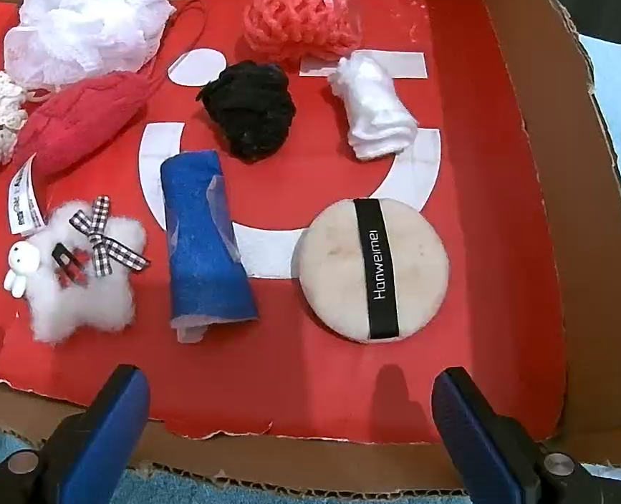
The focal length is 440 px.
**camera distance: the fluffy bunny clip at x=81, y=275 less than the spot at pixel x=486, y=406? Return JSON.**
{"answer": false}

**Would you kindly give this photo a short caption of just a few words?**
Assorted soft items in a red-lined cardboard box

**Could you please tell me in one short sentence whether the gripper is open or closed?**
The gripper is open.

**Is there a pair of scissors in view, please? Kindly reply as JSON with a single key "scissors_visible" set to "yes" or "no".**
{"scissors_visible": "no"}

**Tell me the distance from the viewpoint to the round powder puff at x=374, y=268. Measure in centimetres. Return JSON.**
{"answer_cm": 15.2}

